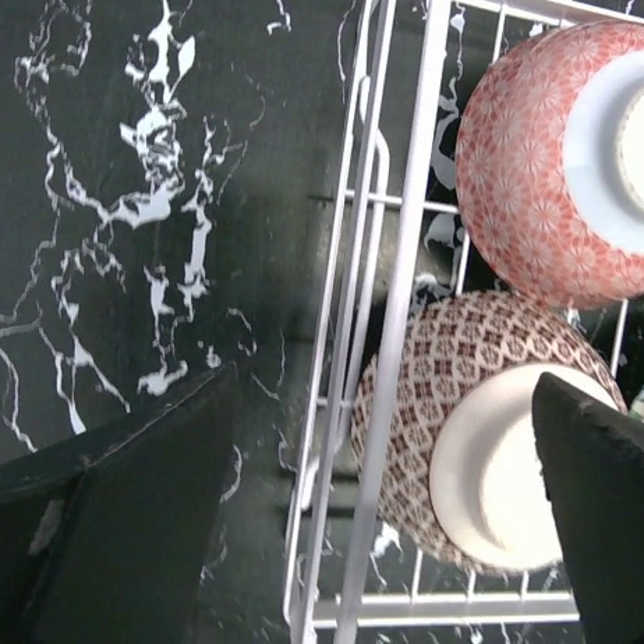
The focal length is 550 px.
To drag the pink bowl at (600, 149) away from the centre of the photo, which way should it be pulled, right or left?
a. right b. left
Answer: a
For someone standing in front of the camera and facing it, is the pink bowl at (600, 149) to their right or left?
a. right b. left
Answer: b
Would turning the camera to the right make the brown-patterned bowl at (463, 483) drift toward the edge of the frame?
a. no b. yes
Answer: a
